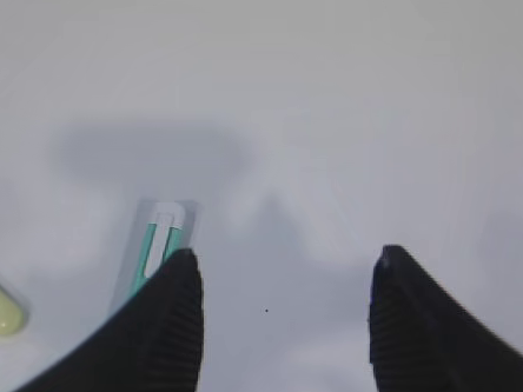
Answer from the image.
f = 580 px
**Question:** Should you shift left or right to be lined up with the teal pen @ 159,241?
**Answer:** left

**Question:** Approach-axis distance from fingertips to the teal pen @ 159,241, please.
**Answer:** about 12.5 cm

